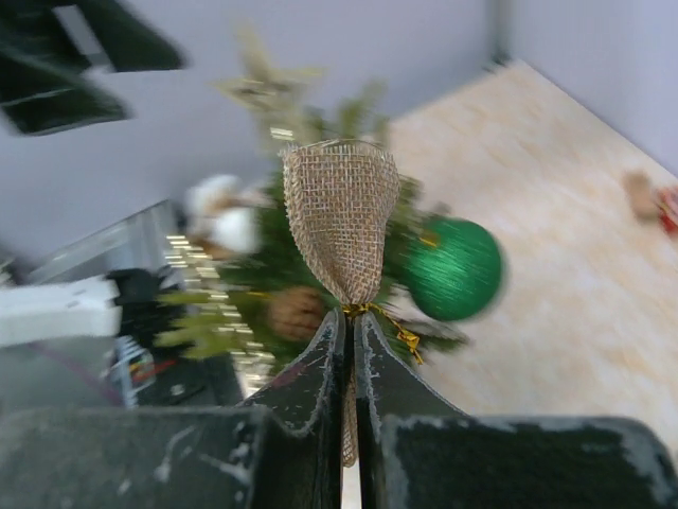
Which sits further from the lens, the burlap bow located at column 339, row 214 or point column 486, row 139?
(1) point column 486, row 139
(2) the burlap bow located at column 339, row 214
(1)
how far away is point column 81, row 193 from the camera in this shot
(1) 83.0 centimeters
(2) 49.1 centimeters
(1)
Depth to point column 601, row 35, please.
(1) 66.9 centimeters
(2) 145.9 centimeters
(1)
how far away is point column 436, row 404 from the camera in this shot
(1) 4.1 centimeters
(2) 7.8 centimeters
(2)
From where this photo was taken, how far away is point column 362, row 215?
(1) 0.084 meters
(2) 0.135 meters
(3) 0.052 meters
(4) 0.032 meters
(2)
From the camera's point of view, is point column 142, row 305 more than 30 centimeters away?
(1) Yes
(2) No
(1)
